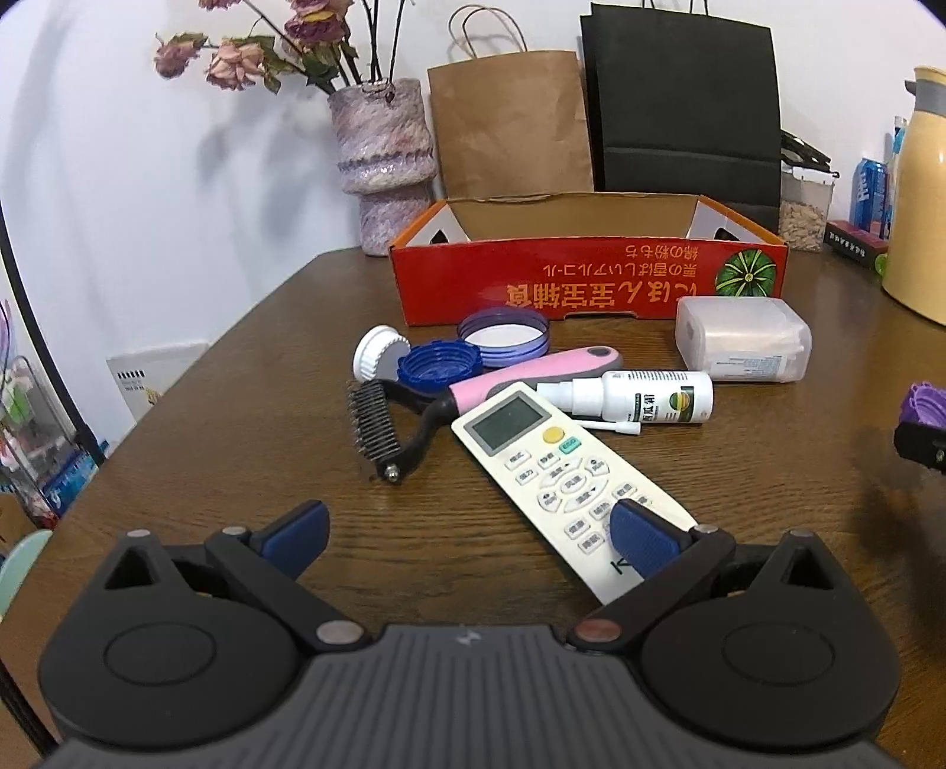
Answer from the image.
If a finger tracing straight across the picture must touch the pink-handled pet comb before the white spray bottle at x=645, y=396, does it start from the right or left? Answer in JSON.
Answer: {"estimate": "left"}
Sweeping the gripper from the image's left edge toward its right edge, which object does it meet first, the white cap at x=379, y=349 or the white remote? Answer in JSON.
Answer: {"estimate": "the white cap"}
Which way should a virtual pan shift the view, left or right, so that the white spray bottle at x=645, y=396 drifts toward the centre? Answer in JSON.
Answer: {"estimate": "right"}
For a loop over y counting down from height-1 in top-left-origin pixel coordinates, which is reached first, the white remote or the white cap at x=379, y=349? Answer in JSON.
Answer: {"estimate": "the white remote"}
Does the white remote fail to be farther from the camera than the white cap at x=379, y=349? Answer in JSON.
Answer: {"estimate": "yes"}
